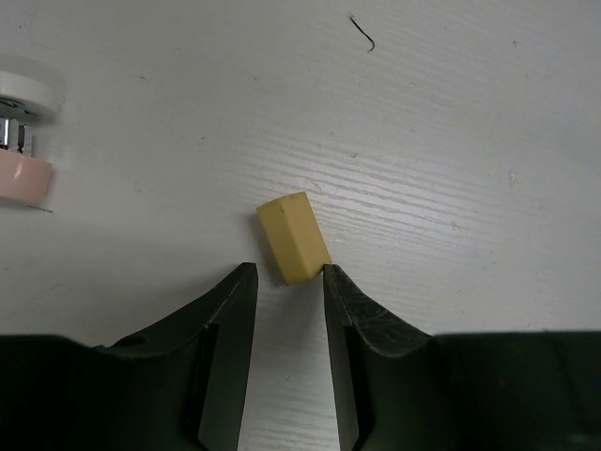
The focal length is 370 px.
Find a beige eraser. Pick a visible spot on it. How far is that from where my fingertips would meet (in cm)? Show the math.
Where the fingertips would meet: pixel (288, 271), depth ≈ 14.9 cm
Beige eraser: pixel (288, 221), depth ≈ 13.9 cm
Forward = object depth − fingertip depth = 13.9 − 14.9 = -1.0 cm
Right of the fingertips ≈ 0.0 cm
Down from the fingertips ≈ -2.0 cm
Distance = √(forward² + right² + down²) = √((-1.0)² + 0.0² + (-2.0)²) = 2.2 cm
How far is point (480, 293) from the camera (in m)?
0.17
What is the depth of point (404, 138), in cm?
16.5
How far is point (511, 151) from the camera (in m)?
0.17
